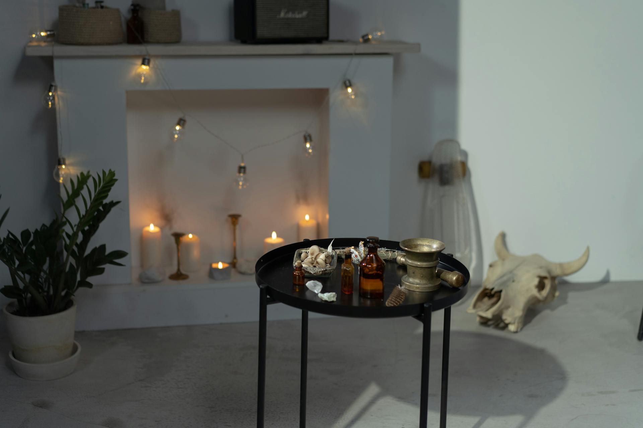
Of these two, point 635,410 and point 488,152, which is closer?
point 635,410

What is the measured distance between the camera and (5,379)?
2590 mm

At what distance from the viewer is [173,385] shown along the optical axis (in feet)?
8.42

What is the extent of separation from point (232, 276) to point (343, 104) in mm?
967

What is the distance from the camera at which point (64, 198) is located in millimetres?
2977

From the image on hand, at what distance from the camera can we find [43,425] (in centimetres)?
227

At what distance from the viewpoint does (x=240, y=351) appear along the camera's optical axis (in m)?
2.85

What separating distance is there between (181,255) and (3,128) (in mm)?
971

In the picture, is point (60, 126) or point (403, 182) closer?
point (60, 126)

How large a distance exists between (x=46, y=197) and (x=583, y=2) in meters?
2.76

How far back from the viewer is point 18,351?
2602mm

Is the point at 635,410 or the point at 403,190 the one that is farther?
the point at 403,190

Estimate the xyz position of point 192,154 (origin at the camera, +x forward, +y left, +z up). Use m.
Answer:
(3.32, 0.63, 0.29)

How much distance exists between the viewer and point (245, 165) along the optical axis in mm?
3383

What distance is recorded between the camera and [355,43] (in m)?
3.07

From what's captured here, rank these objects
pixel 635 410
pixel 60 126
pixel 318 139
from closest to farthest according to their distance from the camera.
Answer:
pixel 635 410
pixel 60 126
pixel 318 139

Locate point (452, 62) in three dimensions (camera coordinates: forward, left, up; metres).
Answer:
(3.38, -0.65, 0.75)

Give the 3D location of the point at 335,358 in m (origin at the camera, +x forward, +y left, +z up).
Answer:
(2.80, -0.06, -0.60)

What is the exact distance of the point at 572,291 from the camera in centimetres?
360

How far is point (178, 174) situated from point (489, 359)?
1.69m

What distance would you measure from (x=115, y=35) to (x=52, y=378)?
1.42 meters

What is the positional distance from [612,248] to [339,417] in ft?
6.86

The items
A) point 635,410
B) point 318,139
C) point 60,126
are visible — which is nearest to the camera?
point 635,410
